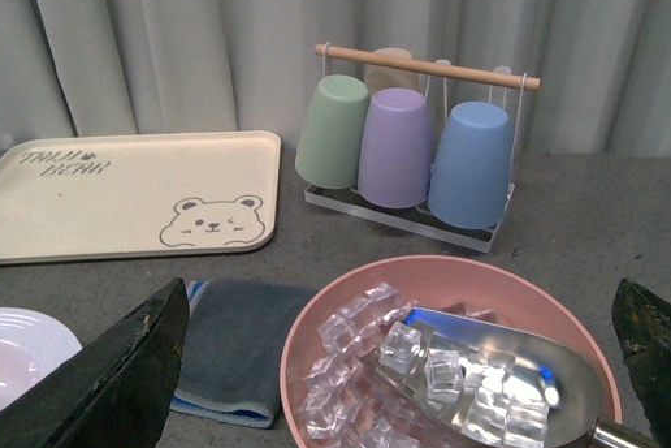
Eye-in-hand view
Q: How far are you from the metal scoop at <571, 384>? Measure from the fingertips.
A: 25.4 centimeters, roughly.
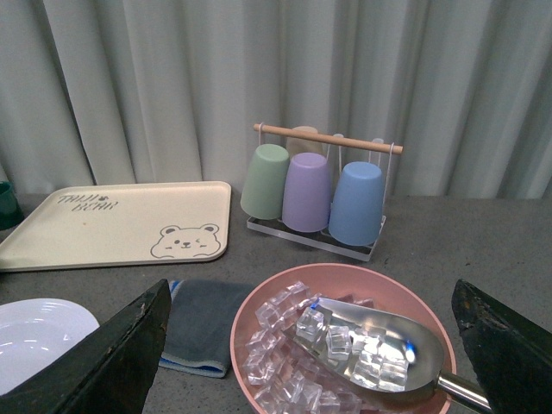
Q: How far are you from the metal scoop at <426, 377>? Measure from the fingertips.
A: 24.1 centimeters, roughly.
